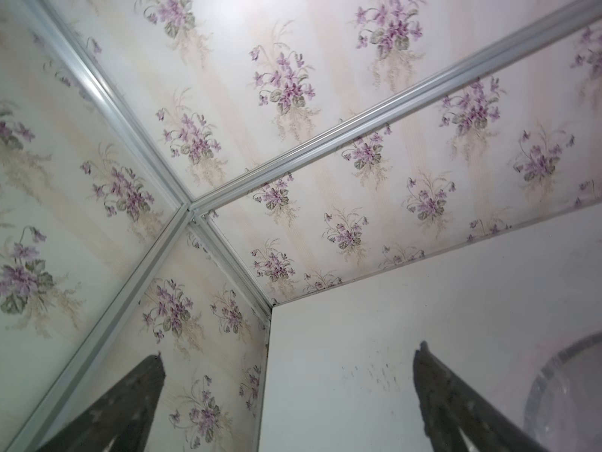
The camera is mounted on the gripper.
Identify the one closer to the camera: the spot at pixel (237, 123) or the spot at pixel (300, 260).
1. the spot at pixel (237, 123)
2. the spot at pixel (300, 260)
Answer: 1. the spot at pixel (237, 123)
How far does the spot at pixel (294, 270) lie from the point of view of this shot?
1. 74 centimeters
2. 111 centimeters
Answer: 1. 74 centimeters
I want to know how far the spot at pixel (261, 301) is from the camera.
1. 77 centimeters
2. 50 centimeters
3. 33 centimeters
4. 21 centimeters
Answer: 1. 77 centimeters
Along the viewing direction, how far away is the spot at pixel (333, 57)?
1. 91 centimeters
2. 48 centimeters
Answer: 2. 48 centimeters
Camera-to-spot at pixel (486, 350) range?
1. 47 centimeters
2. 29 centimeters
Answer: 1. 47 centimeters
